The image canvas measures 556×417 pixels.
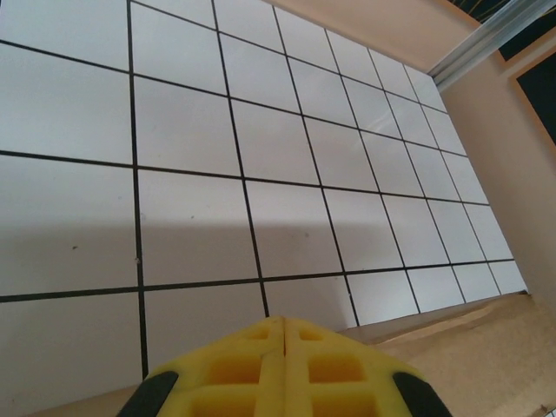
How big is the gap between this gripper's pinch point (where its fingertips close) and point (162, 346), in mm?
173

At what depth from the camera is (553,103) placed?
0.596 m

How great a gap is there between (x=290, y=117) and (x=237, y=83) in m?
0.073

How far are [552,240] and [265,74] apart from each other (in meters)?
0.552

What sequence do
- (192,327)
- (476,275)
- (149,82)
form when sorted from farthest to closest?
(476,275) > (149,82) > (192,327)

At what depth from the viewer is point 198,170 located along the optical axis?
311mm

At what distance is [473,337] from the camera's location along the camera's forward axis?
0.411 meters

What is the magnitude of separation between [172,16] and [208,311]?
1.043ft

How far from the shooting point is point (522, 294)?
525mm

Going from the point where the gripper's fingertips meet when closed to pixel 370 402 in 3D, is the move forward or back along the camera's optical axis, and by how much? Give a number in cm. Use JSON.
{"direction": "back", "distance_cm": 3.6}

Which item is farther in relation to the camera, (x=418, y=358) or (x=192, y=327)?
(x=418, y=358)

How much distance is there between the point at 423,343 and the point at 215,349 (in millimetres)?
353

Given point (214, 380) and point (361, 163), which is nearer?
point (214, 380)

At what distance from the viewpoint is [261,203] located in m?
0.333

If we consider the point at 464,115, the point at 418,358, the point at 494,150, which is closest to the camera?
the point at 418,358

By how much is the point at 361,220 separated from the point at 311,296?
12.7cm

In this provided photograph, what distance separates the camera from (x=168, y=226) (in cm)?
27.4

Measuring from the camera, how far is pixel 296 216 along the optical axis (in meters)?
0.351

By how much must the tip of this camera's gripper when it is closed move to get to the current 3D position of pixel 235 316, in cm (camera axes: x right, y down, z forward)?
(-3.4, 5.0, 17.9)

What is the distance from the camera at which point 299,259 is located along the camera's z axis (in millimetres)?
330

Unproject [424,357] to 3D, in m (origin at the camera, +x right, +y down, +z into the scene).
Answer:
(0.153, 0.152, 0.353)

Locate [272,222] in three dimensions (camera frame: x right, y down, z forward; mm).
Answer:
(-4, 12, 331)

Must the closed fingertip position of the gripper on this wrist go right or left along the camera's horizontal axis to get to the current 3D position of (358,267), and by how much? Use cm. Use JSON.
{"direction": "right", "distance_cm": 8.6}

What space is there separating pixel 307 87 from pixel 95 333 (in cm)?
37.6

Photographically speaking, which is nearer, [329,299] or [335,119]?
[329,299]

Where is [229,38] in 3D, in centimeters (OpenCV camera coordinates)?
(-5.6, -20.8, 41.3)

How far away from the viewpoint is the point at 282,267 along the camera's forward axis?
0.316 metres
